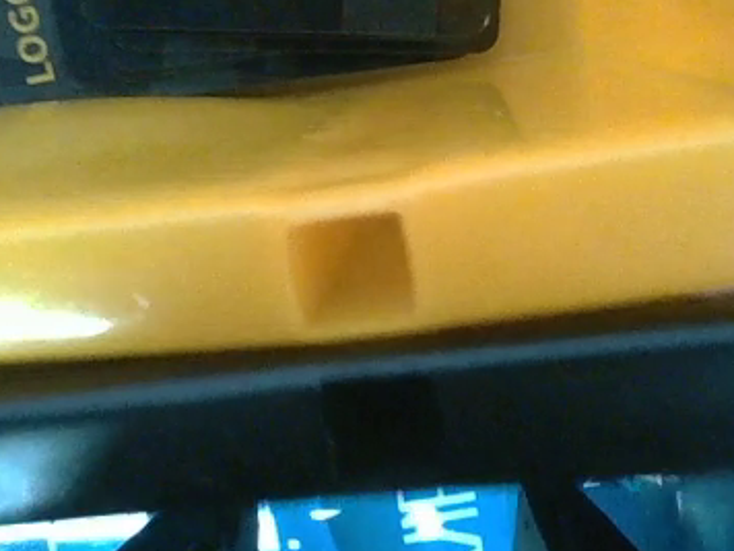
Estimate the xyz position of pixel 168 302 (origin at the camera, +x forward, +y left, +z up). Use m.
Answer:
(0.054, 0.013, -0.002)

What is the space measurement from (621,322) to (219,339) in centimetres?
2.6

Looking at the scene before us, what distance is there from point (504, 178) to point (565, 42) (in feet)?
0.243

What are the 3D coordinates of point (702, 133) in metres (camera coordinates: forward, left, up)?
(0.047, -0.020, 0.008)

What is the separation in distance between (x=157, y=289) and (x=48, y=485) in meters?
0.016

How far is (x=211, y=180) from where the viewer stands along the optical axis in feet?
0.186

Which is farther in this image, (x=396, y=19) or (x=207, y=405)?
(x=396, y=19)

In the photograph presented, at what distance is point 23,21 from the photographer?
117 millimetres

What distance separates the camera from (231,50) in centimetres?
11.6

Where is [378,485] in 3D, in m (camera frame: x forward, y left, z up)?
(0.055, -0.001, -0.014)

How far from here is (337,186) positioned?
51mm

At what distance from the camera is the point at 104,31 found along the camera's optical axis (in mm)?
116

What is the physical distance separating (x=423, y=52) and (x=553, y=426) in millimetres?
76

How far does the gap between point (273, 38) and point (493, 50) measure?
3.2cm

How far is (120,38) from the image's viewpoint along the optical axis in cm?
11.6

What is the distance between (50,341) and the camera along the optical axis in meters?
0.057

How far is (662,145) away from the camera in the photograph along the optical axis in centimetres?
4.7

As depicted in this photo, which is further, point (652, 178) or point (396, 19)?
point (396, 19)

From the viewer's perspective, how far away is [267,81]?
120 millimetres

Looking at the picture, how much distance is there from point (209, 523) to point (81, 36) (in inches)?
2.99

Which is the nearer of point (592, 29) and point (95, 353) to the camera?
point (95, 353)
